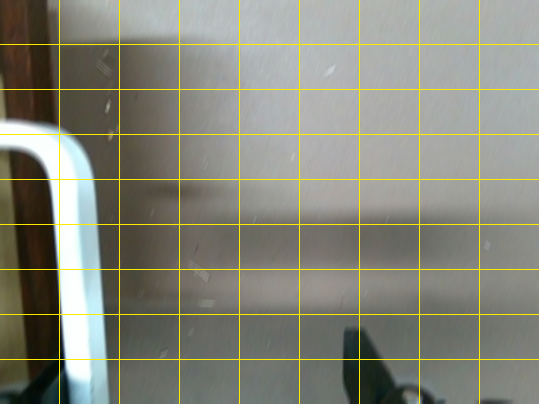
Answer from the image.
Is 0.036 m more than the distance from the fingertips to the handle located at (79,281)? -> Nope
